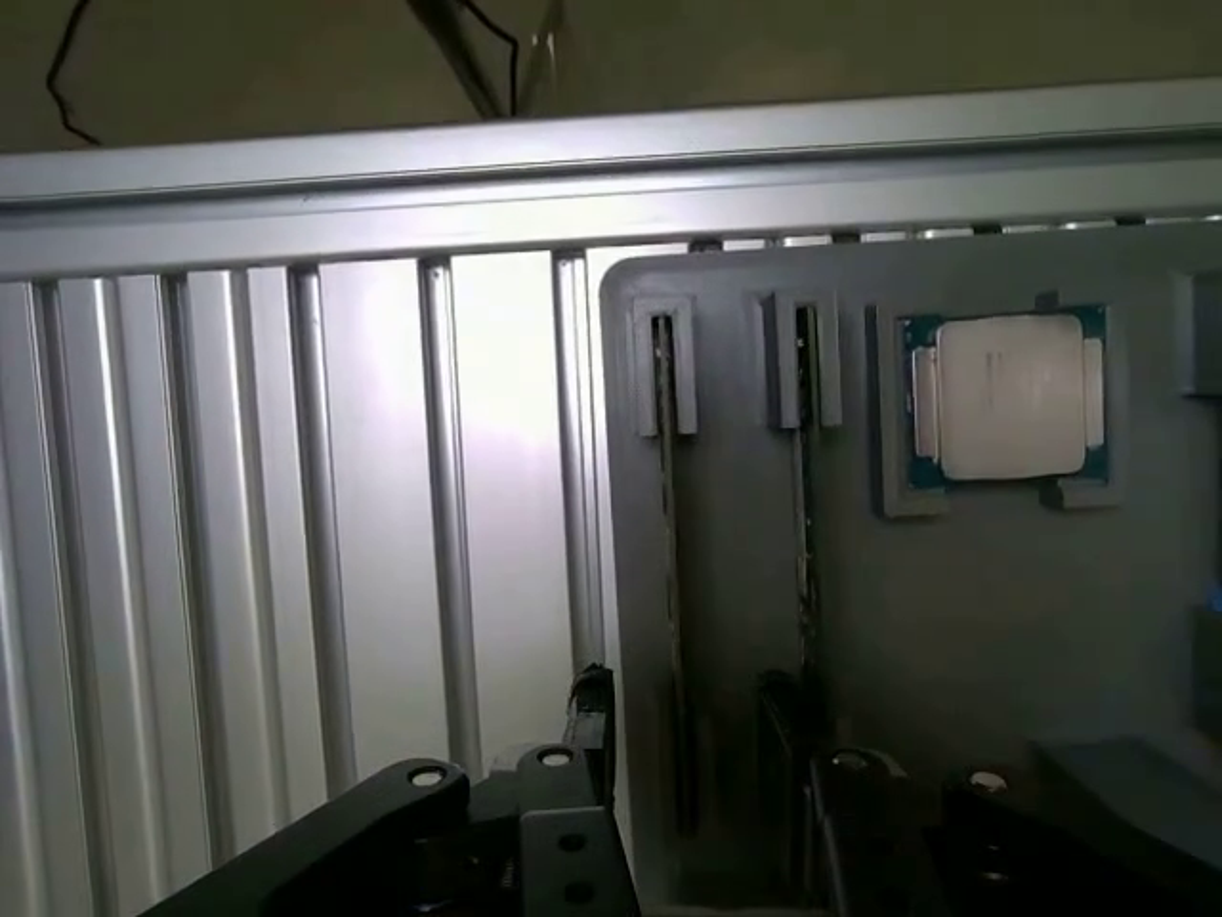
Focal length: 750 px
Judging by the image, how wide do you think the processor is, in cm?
5.1 centimetres
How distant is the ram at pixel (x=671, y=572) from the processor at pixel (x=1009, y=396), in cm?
9.8 centimetres
